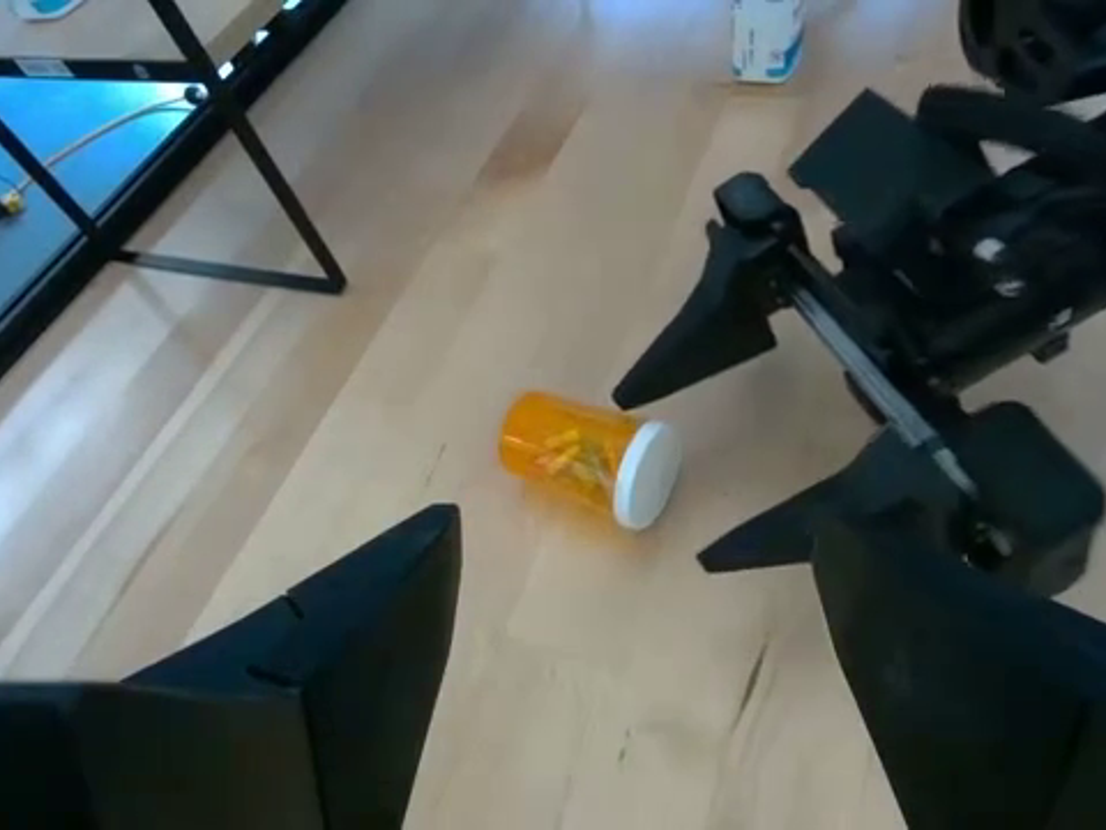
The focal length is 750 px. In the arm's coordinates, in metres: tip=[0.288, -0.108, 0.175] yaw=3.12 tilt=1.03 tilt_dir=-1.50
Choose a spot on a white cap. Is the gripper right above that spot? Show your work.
White cap: at (650, 457)
Where the gripper would land: (680, 811)
Gap right in the picture ≈ -0.001 m
Gap up in the picture ≈ 0.119 m
Picture right, in the arm's axes = (cos(yaw), sin(yaw)) = (cos(3.12), sin(3.12)) = (-1.000, 0.022)
Picture up, in the arm's axes = (-sin(yaw), cos(yaw)) = (-0.022, -1.000)
Move = gap right × picture right + gap up × picture up = -0.001 × (-1.000, 0.022) + 0.119 × (-0.022, -1.000) = (-0.002, -0.119) m
Goal = tip + move = (0.288, -0.108) + (-0.002, -0.119) = (0.286, -0.227) m
Length of the move = √((-0.002)² + (-0.119)²) = 0.119 m
Lined up (within 0.02 m)? 0.119 ≥ 0.02, so no
